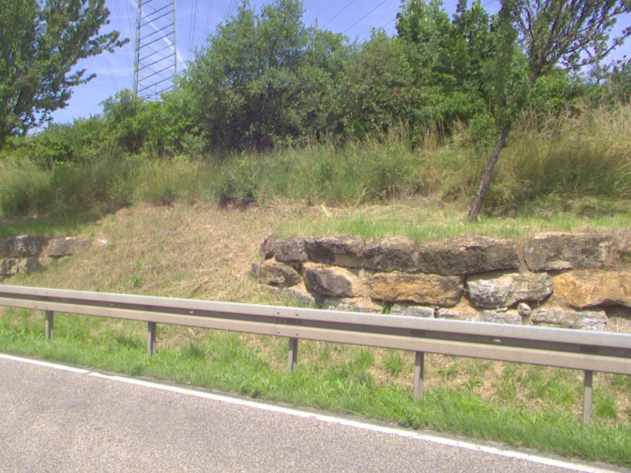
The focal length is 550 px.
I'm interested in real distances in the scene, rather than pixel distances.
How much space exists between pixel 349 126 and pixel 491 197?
153 inches

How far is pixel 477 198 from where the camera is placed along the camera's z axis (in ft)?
28.4

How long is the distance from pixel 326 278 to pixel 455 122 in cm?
527

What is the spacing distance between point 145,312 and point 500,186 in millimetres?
6213

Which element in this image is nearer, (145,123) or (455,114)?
(455,114)

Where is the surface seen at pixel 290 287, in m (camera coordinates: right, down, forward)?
(-0.40, 0.77, 8.57)

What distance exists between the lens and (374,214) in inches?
394

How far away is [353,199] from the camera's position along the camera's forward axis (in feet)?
35.4

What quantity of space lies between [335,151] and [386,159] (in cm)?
225

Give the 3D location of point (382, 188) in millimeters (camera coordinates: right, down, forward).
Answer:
(1239, -879, 10646)

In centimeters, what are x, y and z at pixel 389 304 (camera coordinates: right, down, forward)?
(98, 89, 762)

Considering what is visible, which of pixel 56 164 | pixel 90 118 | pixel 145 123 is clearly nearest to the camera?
pixel 145 123

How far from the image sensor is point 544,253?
686 centimetres

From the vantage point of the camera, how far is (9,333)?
729 cm

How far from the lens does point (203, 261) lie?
33.8 feet

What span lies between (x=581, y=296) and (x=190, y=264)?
6.52 metres

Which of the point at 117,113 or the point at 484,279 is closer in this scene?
the point at 484,279

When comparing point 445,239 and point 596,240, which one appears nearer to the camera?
point 596,240

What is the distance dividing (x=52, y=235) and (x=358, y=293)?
7.84 meters

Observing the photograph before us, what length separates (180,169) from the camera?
45.0 ft

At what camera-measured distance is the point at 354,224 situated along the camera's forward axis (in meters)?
8.96

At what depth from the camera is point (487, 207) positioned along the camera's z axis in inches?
368

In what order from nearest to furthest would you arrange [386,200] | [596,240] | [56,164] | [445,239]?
[596,240] < [445,239] < [386,200] < [56,164]
